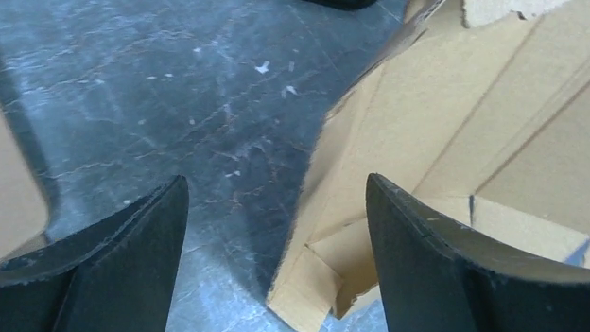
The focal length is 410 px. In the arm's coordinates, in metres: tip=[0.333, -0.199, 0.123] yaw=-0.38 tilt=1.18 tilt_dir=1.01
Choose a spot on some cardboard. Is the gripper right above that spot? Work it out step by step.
Cardboard: at (509, 117)
Going straight down, the gripper lands at: (204, 208)
Offset right in the picture: about 0.144 m
Offset up in the picture: about 0.044 m
Picture right, in the arm's axes = (cos(yaw), sin(yaw)) = (cos(-0.38), sin(-0.38)) = (0.929, -0.371)
Picture up, in the arm's axes = (-sin(yaw), cos(yaw)) = (0.371, 0.929)
Move = offset right * picture right + offset up * picture up = 0.144 * (0.929, -0.371) + 0.044 * (0.371, 0.929) = (0.150, -0.013) m
Target = tip + move = (0.333, -0.199) + (0.150, -0.013) = (0.483, -0.212) m
Distance to move = sqrt(0.150^2 + (-0.013)^2) = 0.151 m
Lined up (within 0.02 m)? 0.151 >= 0.02, so no
